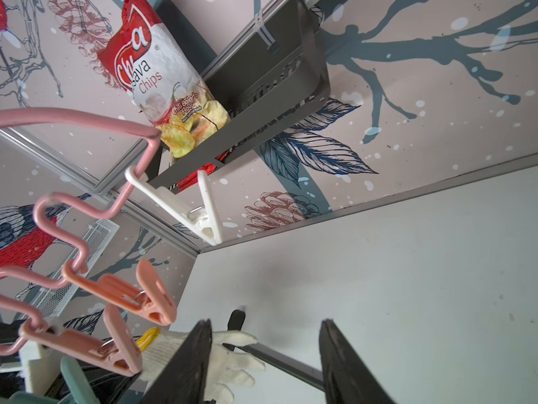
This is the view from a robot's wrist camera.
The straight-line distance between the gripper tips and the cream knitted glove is 0.245 m.
